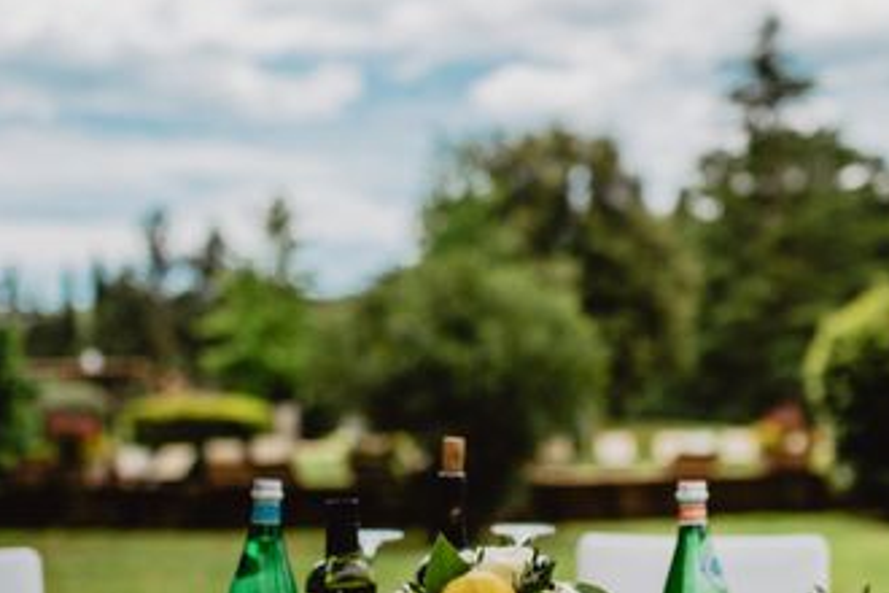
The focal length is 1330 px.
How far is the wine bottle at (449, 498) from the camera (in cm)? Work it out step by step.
Edge pixels: (451, 434), (451, 545)
Physical span ≈ 19.6 cm
Span in pixels = 545 − 434 = 111 px
Distance = focal length × physical span / span in pixels = 1330 × 19.6 / 111 = 234.8 cm
